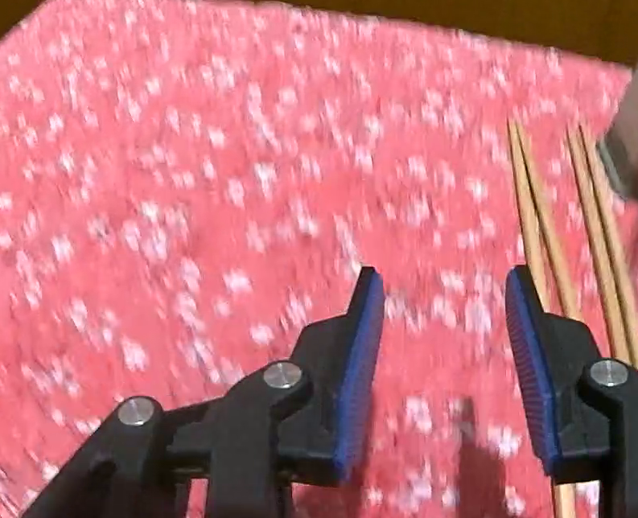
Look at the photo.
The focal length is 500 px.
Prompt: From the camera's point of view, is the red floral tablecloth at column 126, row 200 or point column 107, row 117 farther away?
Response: Point column 107, row 117.

